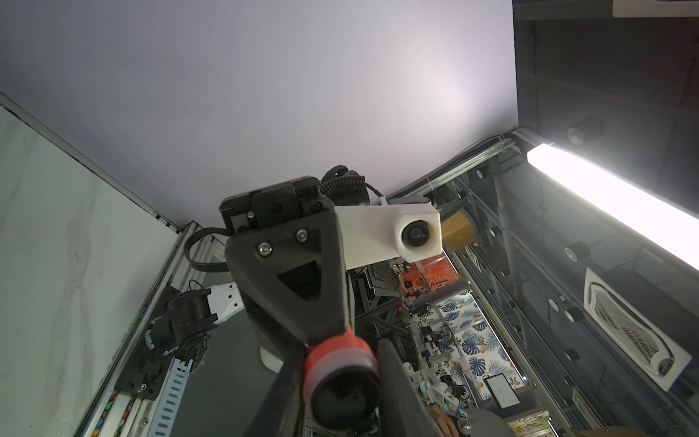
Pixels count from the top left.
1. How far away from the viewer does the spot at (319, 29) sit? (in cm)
Somewhere near 51 cm.
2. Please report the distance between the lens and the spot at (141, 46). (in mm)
Depth: 478 mm.
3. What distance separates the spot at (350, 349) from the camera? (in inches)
3 in from the camera.
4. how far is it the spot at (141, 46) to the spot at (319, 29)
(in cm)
approx 35 cm
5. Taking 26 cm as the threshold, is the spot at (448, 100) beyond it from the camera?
yes
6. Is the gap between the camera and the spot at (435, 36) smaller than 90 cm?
yes
